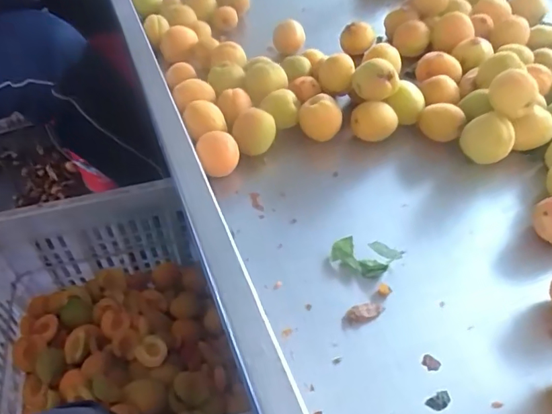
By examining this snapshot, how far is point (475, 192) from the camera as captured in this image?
1.611 feet

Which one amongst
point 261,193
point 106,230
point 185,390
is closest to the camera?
point 261,193

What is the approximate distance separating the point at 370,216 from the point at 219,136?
16.4 cm

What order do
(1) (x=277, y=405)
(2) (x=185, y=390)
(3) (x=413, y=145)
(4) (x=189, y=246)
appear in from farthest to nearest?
(4) (x=189, y=246), (2) (x=185, y=390), (3) (x=413, y=145), (1) (x=277, y=405)

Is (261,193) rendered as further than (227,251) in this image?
Yes

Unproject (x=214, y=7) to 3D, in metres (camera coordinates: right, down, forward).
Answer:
(-0.091, -0.291, 0.681)

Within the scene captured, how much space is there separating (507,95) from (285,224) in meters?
0.24

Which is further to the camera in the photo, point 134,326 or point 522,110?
point 134,326

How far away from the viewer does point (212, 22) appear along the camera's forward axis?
26.90 inches

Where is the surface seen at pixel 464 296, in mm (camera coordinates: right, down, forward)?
(150, 72, 393)

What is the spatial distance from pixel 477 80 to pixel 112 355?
563mm

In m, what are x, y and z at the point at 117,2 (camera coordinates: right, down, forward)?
(-0.205, -0.264, 0.594)

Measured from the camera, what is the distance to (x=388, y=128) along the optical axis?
0.51 metres

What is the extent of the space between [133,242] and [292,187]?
1.155 ft

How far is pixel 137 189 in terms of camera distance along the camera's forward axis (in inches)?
25.36

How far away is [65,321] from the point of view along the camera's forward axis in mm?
685

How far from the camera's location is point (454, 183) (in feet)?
1.64

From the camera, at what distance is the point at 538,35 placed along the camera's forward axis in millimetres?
605

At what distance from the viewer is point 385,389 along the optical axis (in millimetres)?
340

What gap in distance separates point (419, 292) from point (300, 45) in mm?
385

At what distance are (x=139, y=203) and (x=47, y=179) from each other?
1.564 feet

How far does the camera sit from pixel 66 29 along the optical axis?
61.4cm
